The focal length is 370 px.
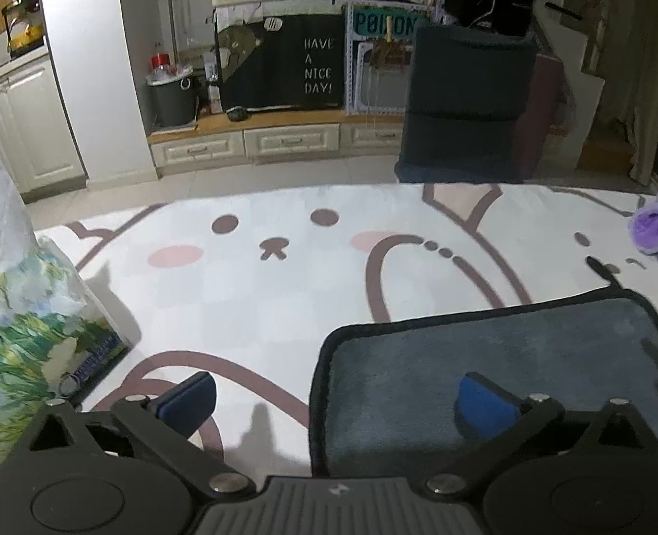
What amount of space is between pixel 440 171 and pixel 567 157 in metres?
1.641

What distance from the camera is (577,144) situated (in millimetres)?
1917

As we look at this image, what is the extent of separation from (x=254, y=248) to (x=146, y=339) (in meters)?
0.112

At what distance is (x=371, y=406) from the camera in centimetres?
19.0

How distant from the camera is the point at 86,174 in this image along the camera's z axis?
5.680ft

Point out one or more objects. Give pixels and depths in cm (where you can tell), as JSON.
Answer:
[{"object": "floral tissue pack", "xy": [6, 339]}, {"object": "dark chair", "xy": [466, 106], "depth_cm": 90.0}, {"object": "grey towel", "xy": [496, 363], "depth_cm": 21.0}, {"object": "white cartoon-print sheet", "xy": [289, 284], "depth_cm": 26.7}]

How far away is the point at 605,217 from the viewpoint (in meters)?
0.345

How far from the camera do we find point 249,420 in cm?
19.4

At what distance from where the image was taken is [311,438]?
176 millimetres

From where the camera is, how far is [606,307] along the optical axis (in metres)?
0.240

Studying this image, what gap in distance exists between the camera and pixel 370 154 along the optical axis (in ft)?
6.267

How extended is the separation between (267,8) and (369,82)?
2.037ft

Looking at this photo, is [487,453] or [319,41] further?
[319,41]

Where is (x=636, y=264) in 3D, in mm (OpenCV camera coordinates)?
(322, -9, 289)

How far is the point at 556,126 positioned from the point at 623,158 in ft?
2.581

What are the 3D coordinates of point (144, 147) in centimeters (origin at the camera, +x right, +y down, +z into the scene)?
(-96.4, -63.6, 169.6)

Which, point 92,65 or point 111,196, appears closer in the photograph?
point 92,65

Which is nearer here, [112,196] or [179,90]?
[179,90]
